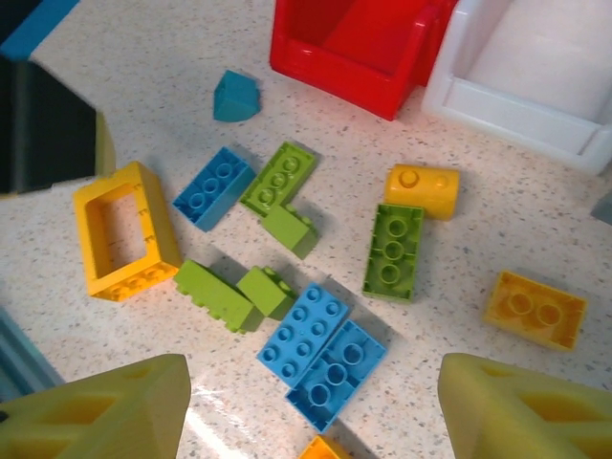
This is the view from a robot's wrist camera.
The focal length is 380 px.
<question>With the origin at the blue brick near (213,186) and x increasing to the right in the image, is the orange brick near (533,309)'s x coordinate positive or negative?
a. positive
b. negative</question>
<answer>a</answer>
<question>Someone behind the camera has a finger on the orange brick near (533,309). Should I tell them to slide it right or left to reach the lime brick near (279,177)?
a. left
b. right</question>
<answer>a</answer>
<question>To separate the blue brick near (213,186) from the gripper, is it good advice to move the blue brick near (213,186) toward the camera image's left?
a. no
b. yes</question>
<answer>b</answer>
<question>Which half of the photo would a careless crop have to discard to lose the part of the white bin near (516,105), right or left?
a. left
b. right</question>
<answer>b</answer>
